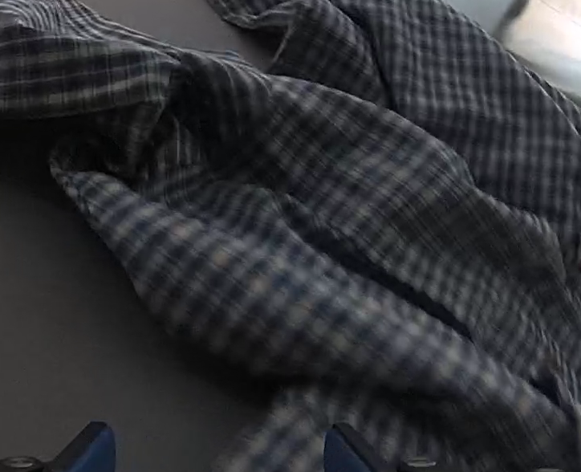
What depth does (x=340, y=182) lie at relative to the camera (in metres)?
0.29

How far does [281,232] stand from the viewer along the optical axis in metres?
0.26

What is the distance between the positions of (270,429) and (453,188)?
152 mm

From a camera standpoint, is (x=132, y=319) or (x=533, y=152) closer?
(x=132, y=319)

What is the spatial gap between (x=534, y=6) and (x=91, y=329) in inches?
20.15

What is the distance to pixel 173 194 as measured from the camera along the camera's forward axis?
0.26 metres

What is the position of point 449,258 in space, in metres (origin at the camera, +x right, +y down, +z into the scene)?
(0.081, 0.010, 0.297)

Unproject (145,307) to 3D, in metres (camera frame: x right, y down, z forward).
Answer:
(-0.059, 0.029, 0.236)

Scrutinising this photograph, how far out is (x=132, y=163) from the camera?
9.88 inches

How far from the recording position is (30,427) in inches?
7.33

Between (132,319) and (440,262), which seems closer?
(132,319)

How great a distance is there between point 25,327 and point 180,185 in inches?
3.63

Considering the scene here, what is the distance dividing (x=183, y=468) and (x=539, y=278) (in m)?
0.22

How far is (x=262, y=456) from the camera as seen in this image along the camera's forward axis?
0.21 meters

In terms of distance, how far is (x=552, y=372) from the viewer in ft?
0.93

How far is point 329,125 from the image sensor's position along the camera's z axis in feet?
0.97

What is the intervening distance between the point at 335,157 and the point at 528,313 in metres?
0.13

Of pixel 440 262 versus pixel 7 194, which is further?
pixel 440 262

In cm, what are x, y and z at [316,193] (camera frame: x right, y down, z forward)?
(1.3, -2.1, 29.0)

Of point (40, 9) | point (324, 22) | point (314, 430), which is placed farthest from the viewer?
point (324, 22)

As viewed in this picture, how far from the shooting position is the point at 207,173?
27.5 cm

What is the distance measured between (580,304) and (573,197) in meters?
0.07

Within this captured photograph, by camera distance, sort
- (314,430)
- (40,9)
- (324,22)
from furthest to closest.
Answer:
(324,22) > (40,9) > (314,430)
